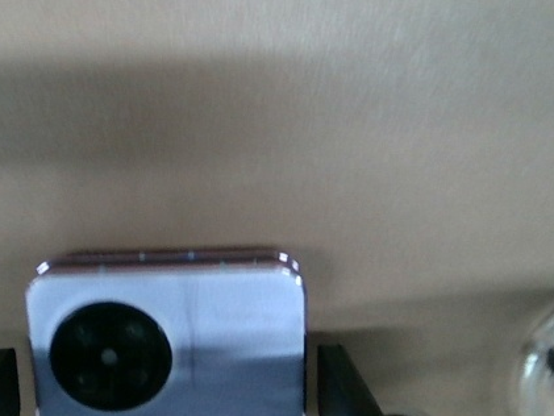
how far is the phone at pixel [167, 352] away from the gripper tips 28 mm
